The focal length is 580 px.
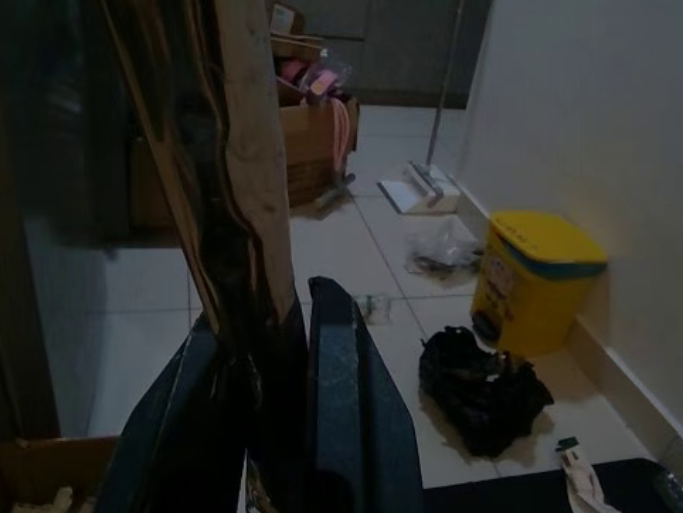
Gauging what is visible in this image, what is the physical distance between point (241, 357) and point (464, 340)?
1.141 metres

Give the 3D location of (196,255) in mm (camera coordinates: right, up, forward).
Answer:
(-18, 0, 70)

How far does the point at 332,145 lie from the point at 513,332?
0.762 m

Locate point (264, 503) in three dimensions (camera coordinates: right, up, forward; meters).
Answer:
(-0.011, -0.036, 0.086)

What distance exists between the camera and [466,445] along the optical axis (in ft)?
3.573

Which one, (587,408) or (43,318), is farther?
(587,408)

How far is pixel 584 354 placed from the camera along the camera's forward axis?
1275 mm

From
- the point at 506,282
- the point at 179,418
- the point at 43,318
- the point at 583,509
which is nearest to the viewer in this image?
the point at 179,418

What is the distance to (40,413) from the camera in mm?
775

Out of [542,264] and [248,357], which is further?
[542,264]

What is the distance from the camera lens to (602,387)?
1.229 meters

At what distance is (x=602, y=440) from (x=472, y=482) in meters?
0.303

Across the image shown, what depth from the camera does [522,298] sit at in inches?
47.02

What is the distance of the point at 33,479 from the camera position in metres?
0.798

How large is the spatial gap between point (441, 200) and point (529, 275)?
665 mm

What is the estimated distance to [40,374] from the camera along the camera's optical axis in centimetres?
74.6

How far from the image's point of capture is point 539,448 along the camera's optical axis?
3.589ft

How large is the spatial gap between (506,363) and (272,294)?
1.155 meters

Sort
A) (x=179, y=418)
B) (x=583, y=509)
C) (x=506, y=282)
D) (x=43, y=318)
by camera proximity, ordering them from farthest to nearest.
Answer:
(x=506, y=282)
(x=583, y=509)
(x=43, y=318)
(x=179, y=418)

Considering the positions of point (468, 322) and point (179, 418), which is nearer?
point (179, 418)

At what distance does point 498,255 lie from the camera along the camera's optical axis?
4.070 ft

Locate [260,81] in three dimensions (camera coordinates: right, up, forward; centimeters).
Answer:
(-0.9, 2.0, 6.4)

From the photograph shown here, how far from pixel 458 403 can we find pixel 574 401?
0.281 m
